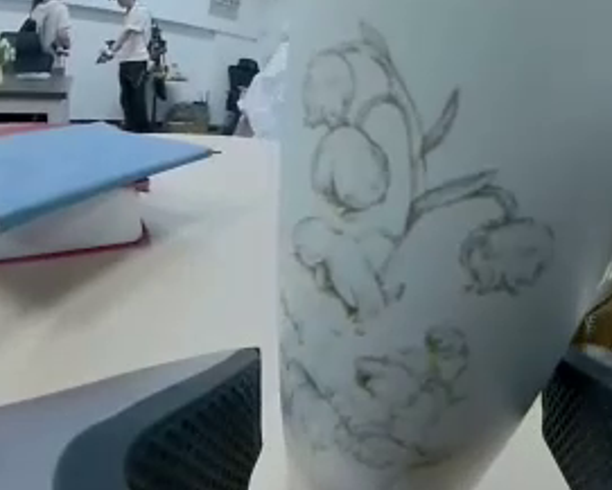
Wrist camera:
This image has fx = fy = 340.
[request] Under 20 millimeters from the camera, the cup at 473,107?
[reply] No.
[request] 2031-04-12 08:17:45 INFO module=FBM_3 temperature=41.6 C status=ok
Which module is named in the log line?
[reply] The log line names the module FBM_3.
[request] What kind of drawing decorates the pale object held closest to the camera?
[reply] Sketched flowers and stems
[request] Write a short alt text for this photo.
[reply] A gripper holds a pale object with a floral sketch above a light tabletop, with people in the background.
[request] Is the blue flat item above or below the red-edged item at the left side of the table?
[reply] Above
